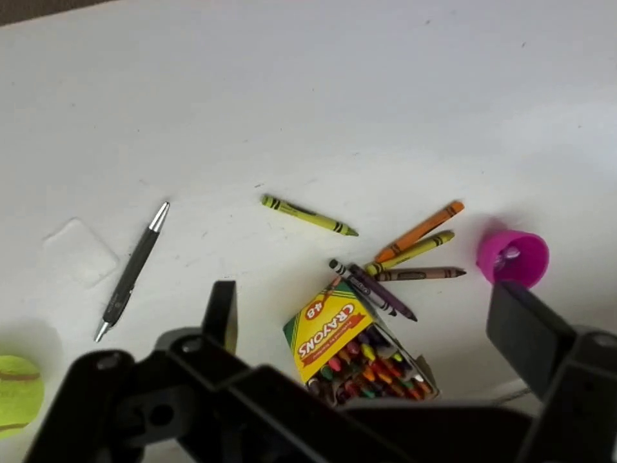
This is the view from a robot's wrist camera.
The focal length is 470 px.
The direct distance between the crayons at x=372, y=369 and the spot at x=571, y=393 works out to 0.267 meters.
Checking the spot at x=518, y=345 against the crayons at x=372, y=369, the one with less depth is the spot at x=518, y=345.
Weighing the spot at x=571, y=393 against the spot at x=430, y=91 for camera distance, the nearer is the spot at x=571, y=393.
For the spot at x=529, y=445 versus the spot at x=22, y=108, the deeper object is the spot at x=22, y=108.
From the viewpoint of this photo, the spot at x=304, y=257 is 0.420 meters away.
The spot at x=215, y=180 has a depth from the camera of 0.379 meters.
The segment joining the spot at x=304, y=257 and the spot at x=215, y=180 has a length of 0.105 meters.
